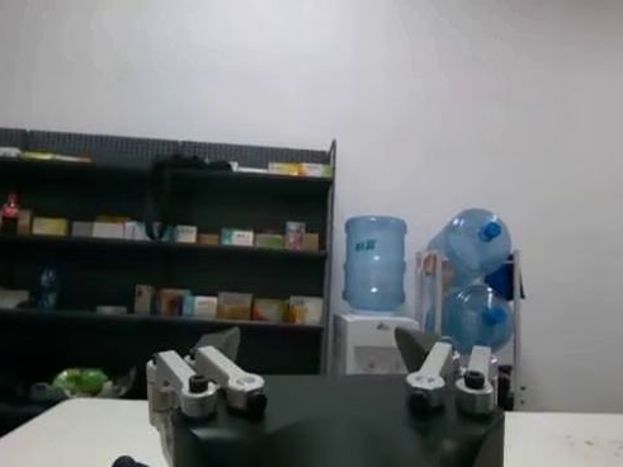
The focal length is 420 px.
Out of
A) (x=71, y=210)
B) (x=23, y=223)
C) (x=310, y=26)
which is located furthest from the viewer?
(x=310, y=26)

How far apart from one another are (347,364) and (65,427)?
44.79 inches

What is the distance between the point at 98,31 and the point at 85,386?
166.0 centimetres

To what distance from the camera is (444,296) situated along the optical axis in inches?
70.00

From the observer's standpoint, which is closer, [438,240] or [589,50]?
[438,240]

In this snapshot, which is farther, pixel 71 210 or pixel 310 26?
pixel 310 26

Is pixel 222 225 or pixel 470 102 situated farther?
pixel 470 102

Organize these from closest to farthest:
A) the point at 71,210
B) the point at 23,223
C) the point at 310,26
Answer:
the point at 23,223, the point at 71,210, the point at 310,26

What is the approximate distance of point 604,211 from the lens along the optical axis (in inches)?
85.42

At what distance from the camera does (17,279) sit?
1844 mm

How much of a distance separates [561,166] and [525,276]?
596mm

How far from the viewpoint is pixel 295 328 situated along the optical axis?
1687mm

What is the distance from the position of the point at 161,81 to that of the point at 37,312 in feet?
3.901

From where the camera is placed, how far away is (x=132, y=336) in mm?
1841

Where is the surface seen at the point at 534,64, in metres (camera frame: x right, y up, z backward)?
(1.163, 0.881, -2.212)

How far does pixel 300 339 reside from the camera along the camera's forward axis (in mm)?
1917

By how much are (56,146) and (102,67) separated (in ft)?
1.458

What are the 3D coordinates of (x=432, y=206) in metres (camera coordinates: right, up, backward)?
(0.594, 0.134, -2.089)

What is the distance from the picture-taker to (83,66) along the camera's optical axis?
79.05 inches

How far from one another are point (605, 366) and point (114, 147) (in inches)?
103.24

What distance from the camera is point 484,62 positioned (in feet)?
7.179

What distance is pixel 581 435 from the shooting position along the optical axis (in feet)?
2.219

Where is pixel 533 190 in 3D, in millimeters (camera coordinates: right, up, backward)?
(1123, 214, -2145)
